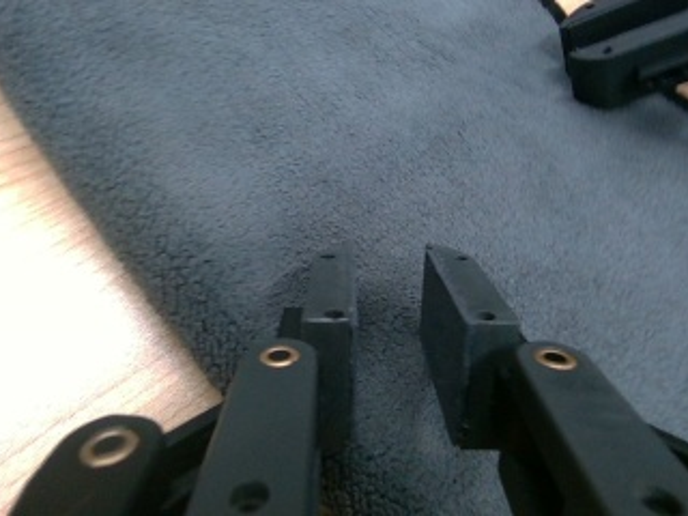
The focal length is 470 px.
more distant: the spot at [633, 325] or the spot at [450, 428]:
the spot at [633, 325]
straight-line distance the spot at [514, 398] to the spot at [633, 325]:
69 mm
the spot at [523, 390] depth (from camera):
63 mm
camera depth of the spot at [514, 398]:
65 mm
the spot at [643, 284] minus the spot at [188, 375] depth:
23 mm
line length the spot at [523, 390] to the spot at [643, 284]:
85 mm
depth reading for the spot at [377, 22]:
160 mm
